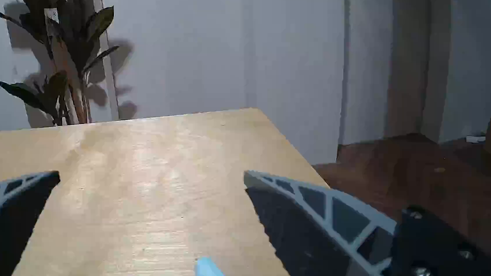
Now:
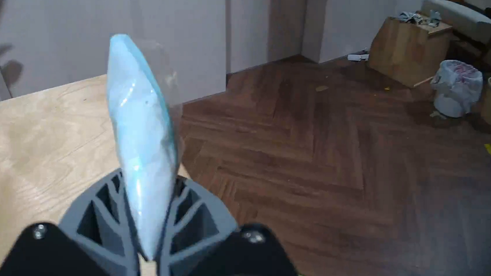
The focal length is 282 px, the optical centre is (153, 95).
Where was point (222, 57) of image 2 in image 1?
[335, 127]
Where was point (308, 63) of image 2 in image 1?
[427, 143]
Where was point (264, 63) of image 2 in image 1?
[380, 139]
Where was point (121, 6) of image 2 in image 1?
[235, 64]
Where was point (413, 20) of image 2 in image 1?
out of view
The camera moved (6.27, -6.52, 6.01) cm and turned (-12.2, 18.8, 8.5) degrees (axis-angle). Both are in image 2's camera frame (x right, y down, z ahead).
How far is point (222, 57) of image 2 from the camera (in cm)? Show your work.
Same point in image 1: (335, 127)
Lens distortion: too large to triangulate
Depth ≈ 172.0 cm
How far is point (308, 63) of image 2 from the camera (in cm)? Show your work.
Same point in image 1: (427, 143)
Lens distortion: too large to triangulate
Depth ≈ 200.5 cm
